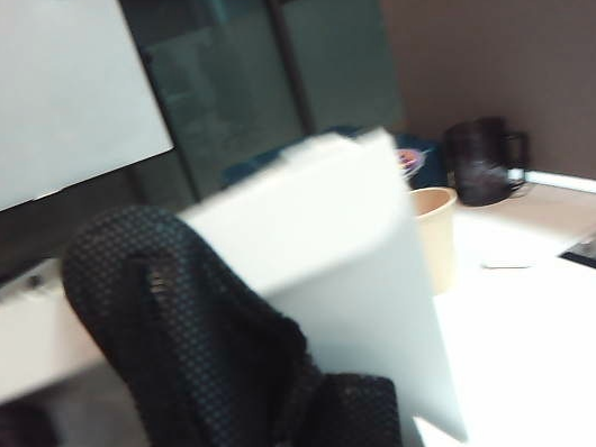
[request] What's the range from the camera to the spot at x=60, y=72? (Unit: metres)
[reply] 2.25
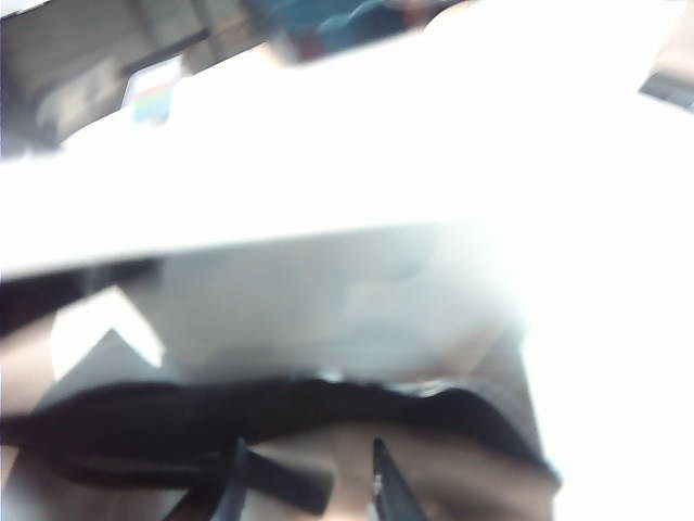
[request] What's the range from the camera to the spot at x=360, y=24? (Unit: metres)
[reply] 0.57
